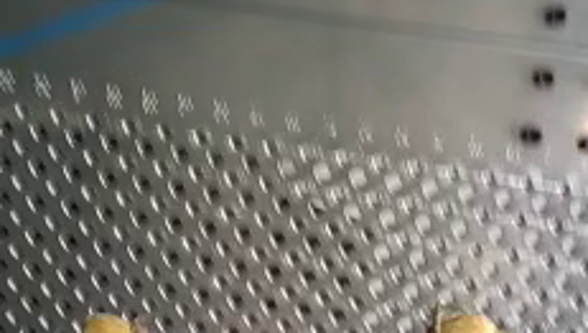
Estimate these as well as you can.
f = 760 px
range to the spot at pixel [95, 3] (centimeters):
41.7
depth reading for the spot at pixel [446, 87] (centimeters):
41.4
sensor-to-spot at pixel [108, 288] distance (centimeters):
44.1
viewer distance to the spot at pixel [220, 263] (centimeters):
43.5
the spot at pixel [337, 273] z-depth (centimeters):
43.2
